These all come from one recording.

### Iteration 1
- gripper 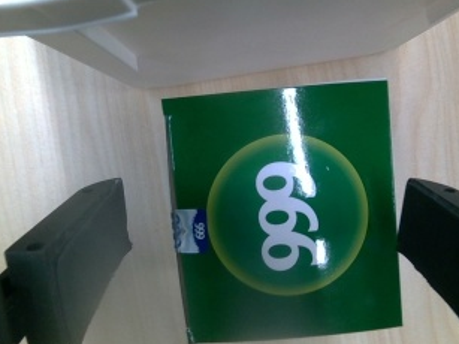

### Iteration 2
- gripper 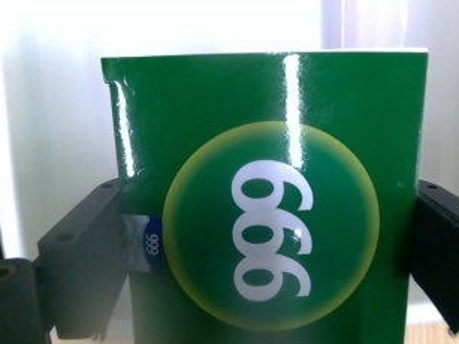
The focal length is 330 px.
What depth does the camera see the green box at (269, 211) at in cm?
7.8 cm

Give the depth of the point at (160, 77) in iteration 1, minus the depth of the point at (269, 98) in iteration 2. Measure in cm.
7.9 cm

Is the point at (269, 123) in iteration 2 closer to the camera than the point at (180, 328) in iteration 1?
yes

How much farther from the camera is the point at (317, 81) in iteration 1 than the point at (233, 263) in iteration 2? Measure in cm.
10.1 cm

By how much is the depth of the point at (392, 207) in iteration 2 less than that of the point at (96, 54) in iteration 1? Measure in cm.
2.6 cm

